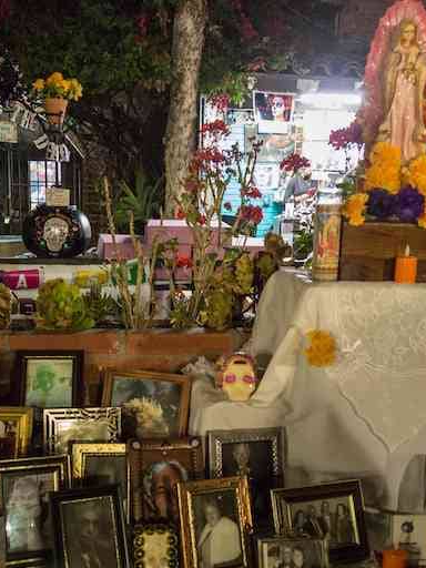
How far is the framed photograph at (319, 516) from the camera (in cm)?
177.5
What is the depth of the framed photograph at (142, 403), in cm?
205.1
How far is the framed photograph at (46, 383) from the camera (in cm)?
207.0
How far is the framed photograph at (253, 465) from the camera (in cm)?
190.5
